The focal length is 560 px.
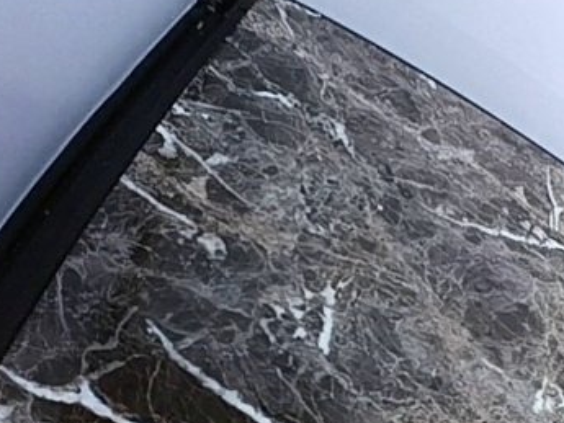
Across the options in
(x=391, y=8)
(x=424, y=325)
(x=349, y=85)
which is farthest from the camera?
(x=391, y=8)

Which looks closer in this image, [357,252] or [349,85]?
[357,252]

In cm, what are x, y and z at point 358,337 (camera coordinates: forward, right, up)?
(29.0, 4.0, -6.6)

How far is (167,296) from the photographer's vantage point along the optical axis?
0.27m

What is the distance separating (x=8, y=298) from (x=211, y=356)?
0.10 meters

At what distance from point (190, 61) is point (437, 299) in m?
0.22

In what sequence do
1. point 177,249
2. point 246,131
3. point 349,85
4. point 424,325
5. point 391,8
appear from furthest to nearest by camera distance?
point 391,8
point 349,85
point 246,131
point 424,325
point 177,249

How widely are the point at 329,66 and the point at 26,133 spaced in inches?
9.09

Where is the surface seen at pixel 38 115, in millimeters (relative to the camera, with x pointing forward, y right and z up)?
(257, -120, 47)

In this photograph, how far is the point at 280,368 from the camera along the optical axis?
266 millimetres

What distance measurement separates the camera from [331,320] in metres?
0.29

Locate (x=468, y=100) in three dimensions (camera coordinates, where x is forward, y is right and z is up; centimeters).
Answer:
(47.6, 16.6, 9.9)

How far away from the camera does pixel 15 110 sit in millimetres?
231

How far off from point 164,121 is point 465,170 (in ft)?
0.71

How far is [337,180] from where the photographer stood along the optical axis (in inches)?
13.64

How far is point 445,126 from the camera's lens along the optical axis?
418 mm

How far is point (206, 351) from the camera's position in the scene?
257 millimetres

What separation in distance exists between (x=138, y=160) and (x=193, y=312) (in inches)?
3.62

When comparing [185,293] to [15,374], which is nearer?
[15,374]

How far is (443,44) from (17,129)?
1.151 feet

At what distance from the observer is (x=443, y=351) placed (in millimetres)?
305

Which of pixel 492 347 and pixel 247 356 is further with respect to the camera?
pixel 492 347

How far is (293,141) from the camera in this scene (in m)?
0.35
